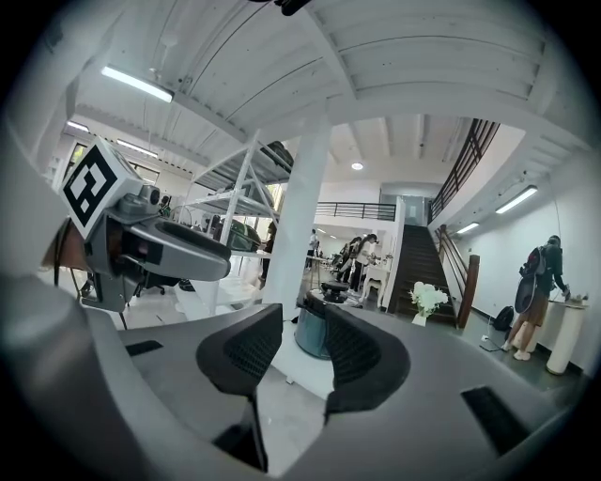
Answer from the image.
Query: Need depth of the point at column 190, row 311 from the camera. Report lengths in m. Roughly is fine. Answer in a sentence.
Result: Seen from the camera, the point at column 190, row 311 lies at a depth of 1.3 metres.
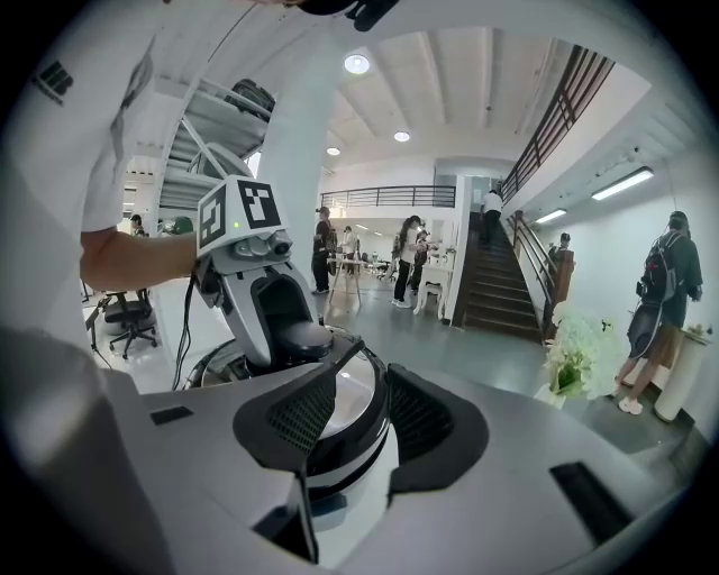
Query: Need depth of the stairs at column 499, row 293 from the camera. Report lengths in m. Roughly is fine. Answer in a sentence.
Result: Seen from the camera, the stairs at column 499, row 293 lies at a depth of 2.4 metres.
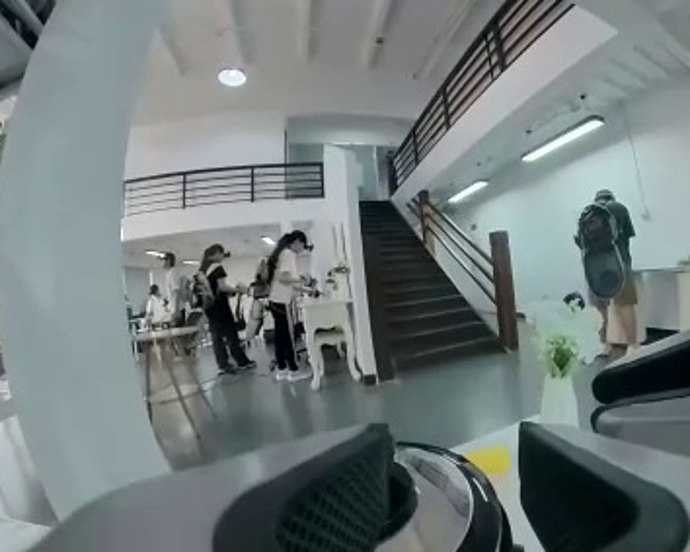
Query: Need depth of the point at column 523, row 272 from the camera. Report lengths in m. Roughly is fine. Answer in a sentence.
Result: Seen from the camera, the point at column 523, row 272 lies at a depth of 4.0 metres.
